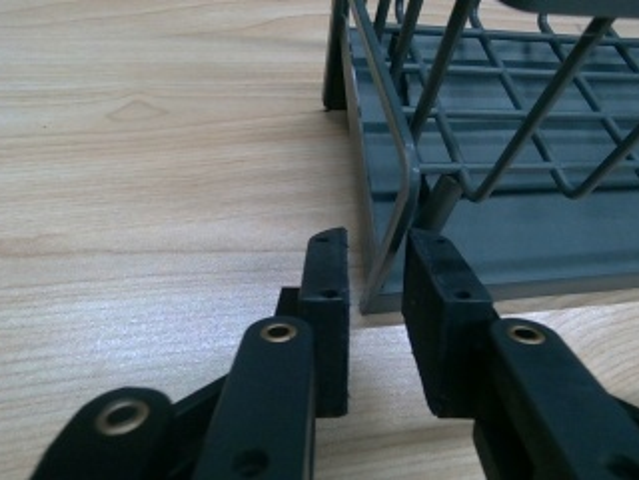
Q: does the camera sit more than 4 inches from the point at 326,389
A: no
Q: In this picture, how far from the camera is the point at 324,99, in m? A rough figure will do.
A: 0.18 metres
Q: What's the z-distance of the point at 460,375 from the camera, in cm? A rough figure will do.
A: 7 centimetres
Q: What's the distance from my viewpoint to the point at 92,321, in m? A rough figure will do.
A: 0.12 metres
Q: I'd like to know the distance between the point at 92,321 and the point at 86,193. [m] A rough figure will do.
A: 0.05 metres
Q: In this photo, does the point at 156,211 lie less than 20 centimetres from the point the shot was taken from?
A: yes
